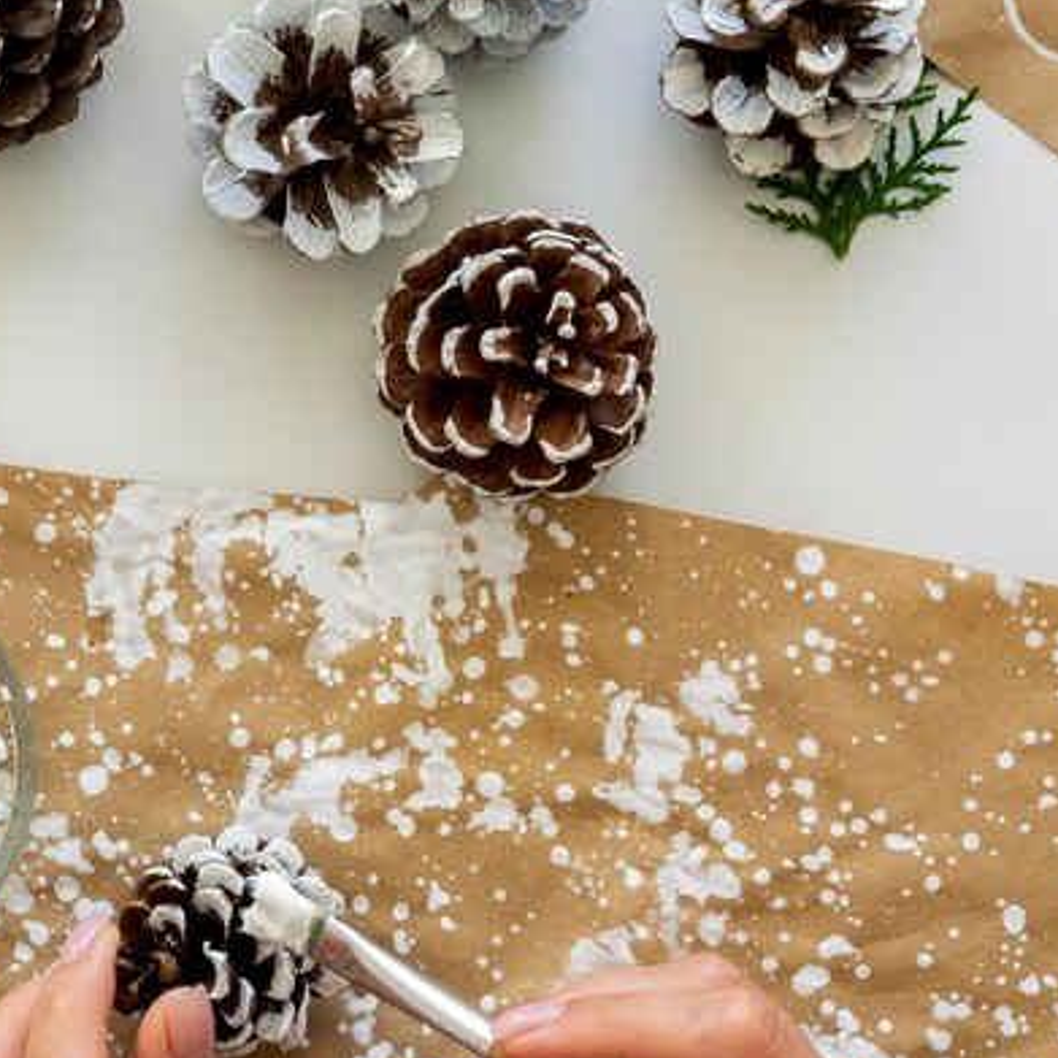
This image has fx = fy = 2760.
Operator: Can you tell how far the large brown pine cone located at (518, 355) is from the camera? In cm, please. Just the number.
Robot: 52.7
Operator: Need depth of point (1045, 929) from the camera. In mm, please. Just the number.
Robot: 563
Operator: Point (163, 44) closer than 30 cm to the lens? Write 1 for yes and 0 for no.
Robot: 0
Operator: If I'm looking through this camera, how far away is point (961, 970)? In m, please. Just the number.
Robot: 0.563
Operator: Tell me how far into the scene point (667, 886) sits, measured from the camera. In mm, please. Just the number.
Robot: 563
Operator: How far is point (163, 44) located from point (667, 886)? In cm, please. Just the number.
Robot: 19.9
